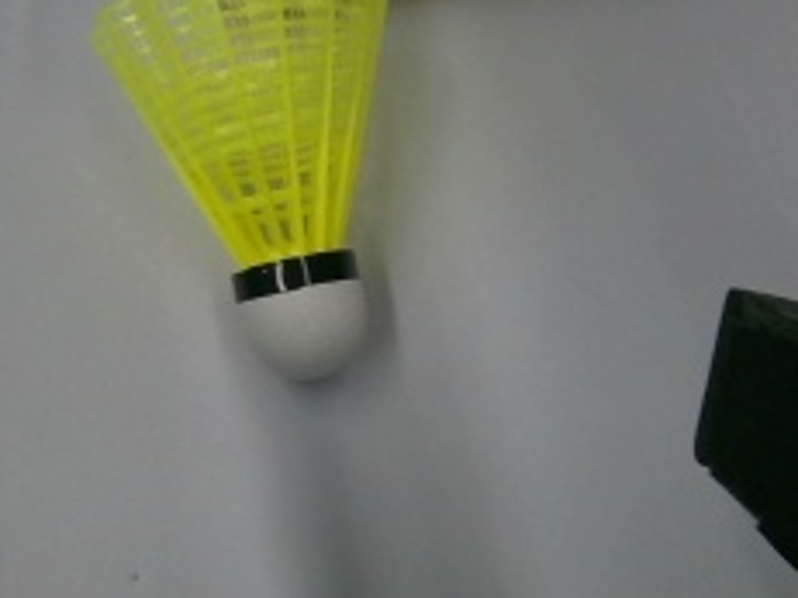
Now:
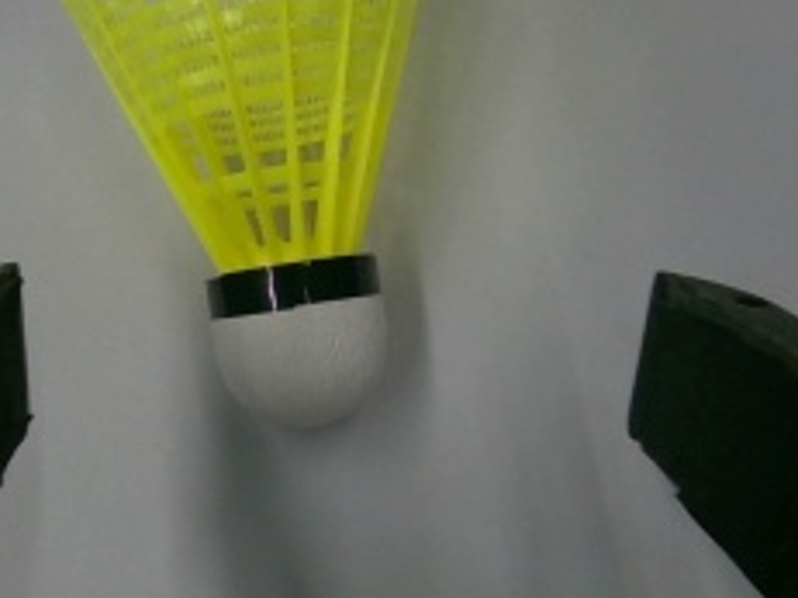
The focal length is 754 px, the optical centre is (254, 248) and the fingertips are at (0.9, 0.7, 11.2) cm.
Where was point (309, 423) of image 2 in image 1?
[310, 377]
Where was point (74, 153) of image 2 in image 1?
[112, 185]
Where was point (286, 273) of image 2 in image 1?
[290, 265]
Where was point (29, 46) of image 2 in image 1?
[69, 104]
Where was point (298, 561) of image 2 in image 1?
[313, 480]
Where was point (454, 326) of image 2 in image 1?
[414, 301]
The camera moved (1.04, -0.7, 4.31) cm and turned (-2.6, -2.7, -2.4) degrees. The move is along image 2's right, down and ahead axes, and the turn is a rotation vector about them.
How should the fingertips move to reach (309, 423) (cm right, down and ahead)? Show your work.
In image 1: (310, 377)
Lens distortion: small
Corrected for the turn = (310, 377) rotated by (2.6, 2.7, 2.4) degrees = (341, 345)
Parallax in y = 345 − 423 = -78 px
Pixels from centre = 345 − 248 = 97 px
Depth = (focal length × move down − pixels from centre × move ahead) / parallax = (754 × (-0.7) − 97 × 4.31) / (-78) = (-527.8 − 418.07) / (-78) = -945.87 / (-78) = 12.1 cm
Right of the camera = (x − centre x) × depth / focal length = (309 − 254) × 12.1 / 754 = 0.9 cm
Down from the camera = (y − centre y) × depth / focal length = (423 − 248) × 12.1 / 754 = 2.8 cm
Offset = (right, down, depth) − fingertips = (0.9, 2.8, 12.1) − (0.9, 0.7, 11.2) = (0.0, 2.1, 0.9) cm
Would closing now pinch that exact spot? no
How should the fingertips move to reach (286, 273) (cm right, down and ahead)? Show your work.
In image 1: (290, 265)
Lens distortion: small
Corrected for the turn = (290, 265) rotated by (2.6, 2.7, 2.4) degrees = (326, 233)
Parallax in x = 326 − 286 = 40 px
Pixels from centre = 326 − 254 = 72 px
Depth = (focal length × move right − pixels from centre × move ahead) / parallax = (754 × 1.04 − 72 × 4.31) / 40 = (784.16 − 310.32) / 40 = 473.84 / 40 = 11.8 cm
Right of the camera = (x − centre x) × depth / focal length = (286 − 254) × 11.8 / 754 = 0.5 cm
Down from the camera = (y − centre y) × depth / focal length = (273 − 248) × 11.8 / 754 = 0.4 cm
Offset = (right, down, depth) − fingertips = (0.5, 0.4, 11.8) − (0.9, 0.7, 11.2) = (-0.4, -0.3, 0.6) cm
Would closing now pinch that exact spot? maybe
